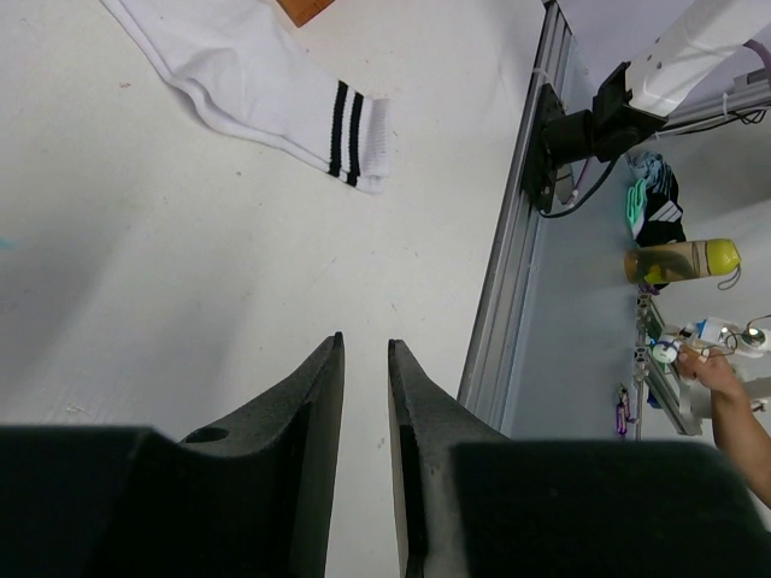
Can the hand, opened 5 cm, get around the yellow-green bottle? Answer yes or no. no
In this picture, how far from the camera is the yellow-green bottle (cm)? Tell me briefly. Estimated at 85.9 cm.
